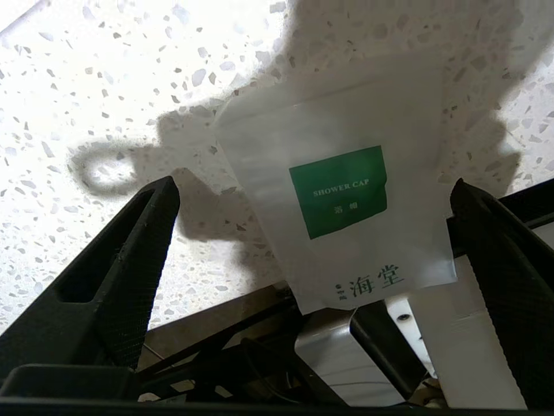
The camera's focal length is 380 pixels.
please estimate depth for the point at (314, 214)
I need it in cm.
approximately 13.4 cm

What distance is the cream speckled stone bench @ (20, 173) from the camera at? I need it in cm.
approximately 13.9 cm

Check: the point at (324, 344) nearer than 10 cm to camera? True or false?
false

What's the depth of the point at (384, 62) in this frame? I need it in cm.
approximately 11.3 cm

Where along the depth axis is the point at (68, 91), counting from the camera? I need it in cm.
approximately 12.0 cm

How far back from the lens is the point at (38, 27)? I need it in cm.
approximately 10.9 cm

